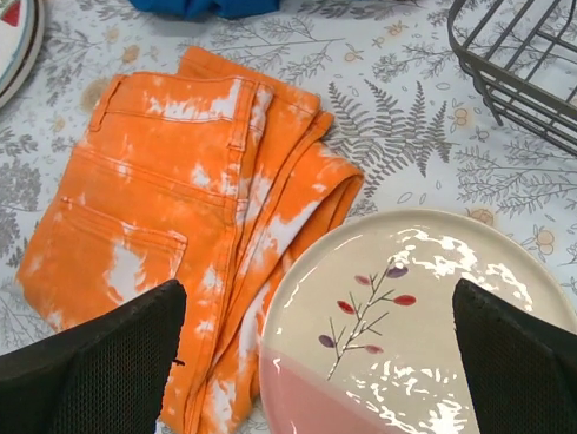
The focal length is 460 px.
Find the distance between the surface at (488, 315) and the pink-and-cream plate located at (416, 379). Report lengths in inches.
Around 8.2 inches
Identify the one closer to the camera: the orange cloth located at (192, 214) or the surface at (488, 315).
The surface at (488, 315)
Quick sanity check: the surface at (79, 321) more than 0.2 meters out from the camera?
Yes
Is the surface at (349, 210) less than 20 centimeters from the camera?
No
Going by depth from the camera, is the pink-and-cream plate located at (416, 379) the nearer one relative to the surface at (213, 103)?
Yes
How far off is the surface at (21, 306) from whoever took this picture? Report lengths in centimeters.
Around 46.0 centimeters
